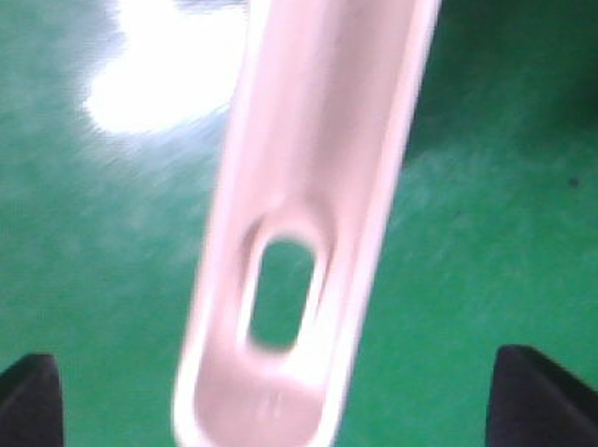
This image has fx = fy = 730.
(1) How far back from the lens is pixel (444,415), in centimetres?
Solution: Roughly 24.9 centimetres
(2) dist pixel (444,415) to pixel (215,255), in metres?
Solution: Roughly 0.141 metres
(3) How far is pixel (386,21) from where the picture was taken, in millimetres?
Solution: Roughly 153 millimetres
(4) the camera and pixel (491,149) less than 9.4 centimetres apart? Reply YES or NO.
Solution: NO
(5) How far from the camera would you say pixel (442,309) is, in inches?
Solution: Roughly 9.1 inches
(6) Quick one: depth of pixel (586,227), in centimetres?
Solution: Roughly 21.1 centimetres
